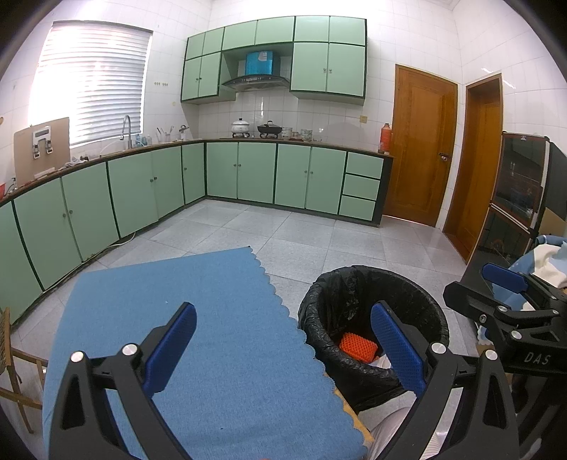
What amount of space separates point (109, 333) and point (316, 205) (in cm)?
215.5

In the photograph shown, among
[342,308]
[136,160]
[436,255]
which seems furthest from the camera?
[436,255]

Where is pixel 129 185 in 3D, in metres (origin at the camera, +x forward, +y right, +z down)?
(1.460, -1.304, -0.474)

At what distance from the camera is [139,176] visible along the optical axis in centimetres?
153.2

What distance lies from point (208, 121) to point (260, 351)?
317.4 centimetres

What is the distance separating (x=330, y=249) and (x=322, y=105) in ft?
5.782

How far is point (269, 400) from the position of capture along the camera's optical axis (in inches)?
10.32

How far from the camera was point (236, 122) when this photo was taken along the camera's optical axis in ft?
7.509

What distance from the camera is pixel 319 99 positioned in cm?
217.1

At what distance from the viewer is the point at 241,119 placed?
2354 mm

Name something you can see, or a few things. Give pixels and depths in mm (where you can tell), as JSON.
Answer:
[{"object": "dark glass cabinet", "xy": [517, 198]}, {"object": "black bag", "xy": [358, 283], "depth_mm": 556}]

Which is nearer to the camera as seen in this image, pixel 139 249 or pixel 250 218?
pixel 139 249

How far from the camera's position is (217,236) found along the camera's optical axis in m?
1.776

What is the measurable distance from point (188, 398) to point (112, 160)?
1.768 m

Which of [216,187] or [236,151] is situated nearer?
[236,151]

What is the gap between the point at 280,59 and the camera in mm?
2012

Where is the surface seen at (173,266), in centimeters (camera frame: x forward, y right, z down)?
(53.7, -30.2, 7.0)

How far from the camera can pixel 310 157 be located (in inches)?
80.96
